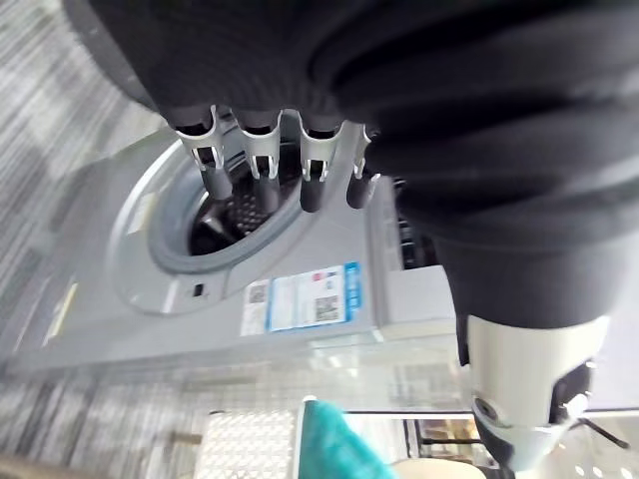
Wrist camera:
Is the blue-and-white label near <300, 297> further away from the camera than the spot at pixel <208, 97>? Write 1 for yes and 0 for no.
1
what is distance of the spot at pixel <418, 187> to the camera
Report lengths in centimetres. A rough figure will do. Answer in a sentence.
Looking through the camera, the spot at pixel <418, 187> is about 8 centimetres away.
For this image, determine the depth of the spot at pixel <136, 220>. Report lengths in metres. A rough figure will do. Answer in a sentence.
In camera coordinates, the spot at pixel <136, 220> has a depth of 0.65 metres.
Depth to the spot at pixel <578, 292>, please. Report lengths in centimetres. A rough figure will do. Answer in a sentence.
The distance from the camera to the spot at pixel <578, 292> is 8 centimetres.
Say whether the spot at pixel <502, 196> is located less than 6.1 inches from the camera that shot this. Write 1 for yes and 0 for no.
1
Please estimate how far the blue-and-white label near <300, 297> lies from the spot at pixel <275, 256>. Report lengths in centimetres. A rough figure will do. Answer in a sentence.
Between the blue-and-white label near <300, 297> and the spot at pixel <275, 256>, the distance is 8 centimetres.
